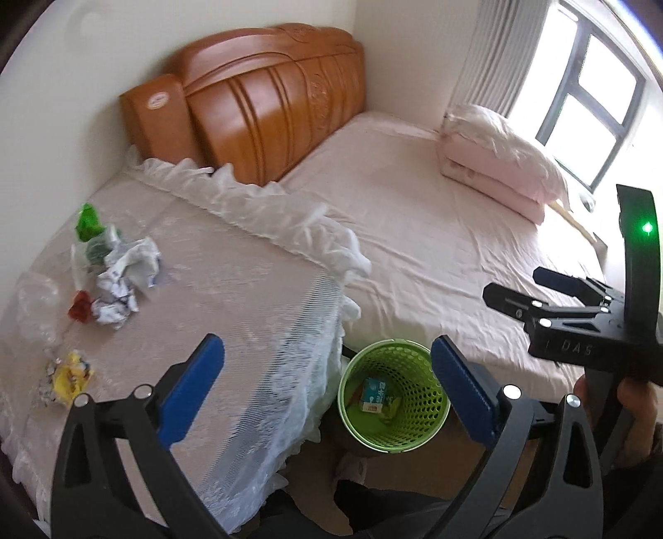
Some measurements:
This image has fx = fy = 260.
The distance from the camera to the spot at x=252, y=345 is 25.9 cm.
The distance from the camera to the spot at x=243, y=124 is 61.3 cm.
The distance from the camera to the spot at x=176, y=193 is 38.4 cm.
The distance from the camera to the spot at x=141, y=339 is 24.1 cm.
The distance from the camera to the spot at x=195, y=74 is 42.6 cm.
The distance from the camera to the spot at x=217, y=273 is 30.6 cm.
